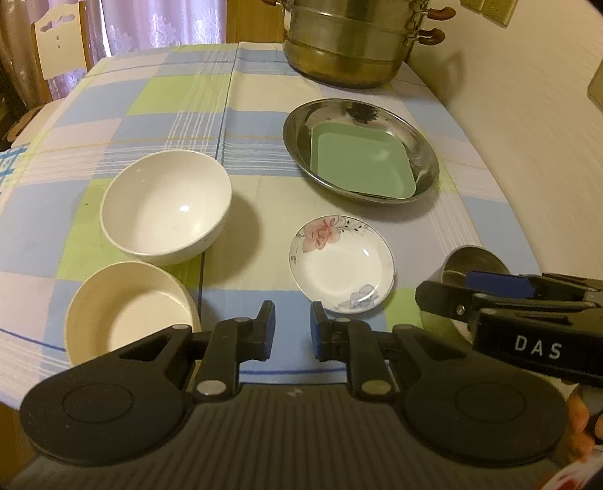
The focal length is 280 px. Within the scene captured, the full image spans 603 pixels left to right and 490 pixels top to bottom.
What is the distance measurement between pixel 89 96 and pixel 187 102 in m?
0.257

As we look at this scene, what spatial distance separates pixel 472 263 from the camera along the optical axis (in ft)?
0.862

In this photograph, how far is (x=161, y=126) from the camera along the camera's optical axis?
374 millimetres

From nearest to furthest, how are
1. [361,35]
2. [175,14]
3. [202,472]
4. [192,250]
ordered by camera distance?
[202,472]
[192,250]
[361,35]
[175,14]

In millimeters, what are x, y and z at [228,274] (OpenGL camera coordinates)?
(-63, -34, -264)

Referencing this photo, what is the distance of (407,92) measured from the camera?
1.735 feet

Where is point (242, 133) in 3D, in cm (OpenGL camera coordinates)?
(-7.4, 15.1, -37.9)

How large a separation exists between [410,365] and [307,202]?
26.5 cm

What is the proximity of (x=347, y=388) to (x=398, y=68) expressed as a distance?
0.605 m

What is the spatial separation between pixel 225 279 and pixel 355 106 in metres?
0.324

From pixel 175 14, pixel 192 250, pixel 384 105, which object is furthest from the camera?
pixel 175 14

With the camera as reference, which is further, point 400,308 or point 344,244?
point 344,244

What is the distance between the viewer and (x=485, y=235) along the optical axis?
1.085 ft

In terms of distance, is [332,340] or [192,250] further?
[192,250]

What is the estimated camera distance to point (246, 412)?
5.1 cm

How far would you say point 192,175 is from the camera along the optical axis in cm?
26.9

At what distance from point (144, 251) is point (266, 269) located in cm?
12.1

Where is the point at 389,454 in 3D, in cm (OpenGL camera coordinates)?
(1.8, -4.0, -3.8)

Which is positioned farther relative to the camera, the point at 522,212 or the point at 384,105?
the point at 384,105

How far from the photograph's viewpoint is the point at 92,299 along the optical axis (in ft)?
0.635

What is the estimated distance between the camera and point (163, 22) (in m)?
1.063

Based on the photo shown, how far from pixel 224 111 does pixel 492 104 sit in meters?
0.491

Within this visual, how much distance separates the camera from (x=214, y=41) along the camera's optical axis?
4.057 feet
